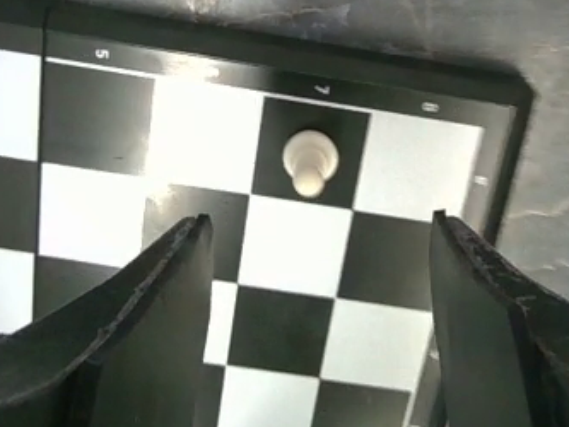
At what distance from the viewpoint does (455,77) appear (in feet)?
0.685

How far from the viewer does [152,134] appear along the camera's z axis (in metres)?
0.220

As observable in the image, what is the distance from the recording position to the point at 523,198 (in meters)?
0.239

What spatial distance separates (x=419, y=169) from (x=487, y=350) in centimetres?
12.9

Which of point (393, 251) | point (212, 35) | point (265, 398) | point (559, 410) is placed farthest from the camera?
point (265, 398)

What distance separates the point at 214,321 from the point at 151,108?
0.074 m

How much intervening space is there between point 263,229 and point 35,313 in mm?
82

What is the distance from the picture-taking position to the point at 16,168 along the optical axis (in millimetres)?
228

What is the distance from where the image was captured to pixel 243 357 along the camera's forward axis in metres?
0.253

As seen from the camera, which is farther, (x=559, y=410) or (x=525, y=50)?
(x=525, y=50)

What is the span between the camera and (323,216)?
0.228 metres

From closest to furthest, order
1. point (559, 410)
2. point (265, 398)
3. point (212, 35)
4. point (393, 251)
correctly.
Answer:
1. point (559, 410)
2. point (212, 35)
3. point (393, 251)
4. point (265, 398)

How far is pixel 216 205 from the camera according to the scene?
22.9 centimetres

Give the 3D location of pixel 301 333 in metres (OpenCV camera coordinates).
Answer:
(0.006, 0.039, 0.247)

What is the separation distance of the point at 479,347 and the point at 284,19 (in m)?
0.144

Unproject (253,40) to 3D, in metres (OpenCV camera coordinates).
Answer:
(-0.009, -0.051, 0.213)

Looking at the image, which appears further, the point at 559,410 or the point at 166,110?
the point at 166,110

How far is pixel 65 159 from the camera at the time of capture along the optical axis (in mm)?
225

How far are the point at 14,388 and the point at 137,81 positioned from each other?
0.155m

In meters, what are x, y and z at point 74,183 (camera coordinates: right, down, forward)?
(-0.063, -0.010, 0.229)

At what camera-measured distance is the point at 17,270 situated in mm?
243

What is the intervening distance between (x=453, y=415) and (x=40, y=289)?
0.537ft

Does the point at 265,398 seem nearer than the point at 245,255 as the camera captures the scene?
No
